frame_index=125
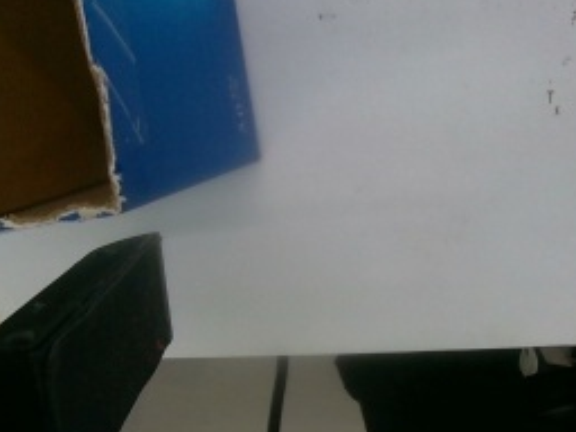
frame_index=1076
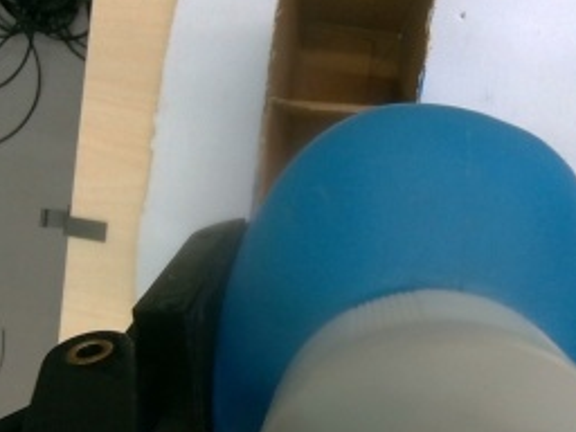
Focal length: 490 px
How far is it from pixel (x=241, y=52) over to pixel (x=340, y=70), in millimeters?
101 millimeters
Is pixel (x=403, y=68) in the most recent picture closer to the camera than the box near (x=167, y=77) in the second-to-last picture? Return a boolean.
false
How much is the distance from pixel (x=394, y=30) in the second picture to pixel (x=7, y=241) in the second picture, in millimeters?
1132 millimeters
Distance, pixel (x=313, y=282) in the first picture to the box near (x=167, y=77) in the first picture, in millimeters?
179 millimeters
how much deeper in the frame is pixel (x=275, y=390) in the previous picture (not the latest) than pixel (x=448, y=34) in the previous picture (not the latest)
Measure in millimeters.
826 millimeters
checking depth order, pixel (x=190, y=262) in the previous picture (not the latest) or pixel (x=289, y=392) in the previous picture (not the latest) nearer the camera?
pixel (x=190, y=262) in the previous picture (not the latest)
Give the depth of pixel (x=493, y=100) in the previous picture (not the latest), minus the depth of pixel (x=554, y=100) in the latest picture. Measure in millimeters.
-170 millimeters
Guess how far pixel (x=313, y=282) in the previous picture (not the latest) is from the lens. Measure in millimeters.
335 millimeters
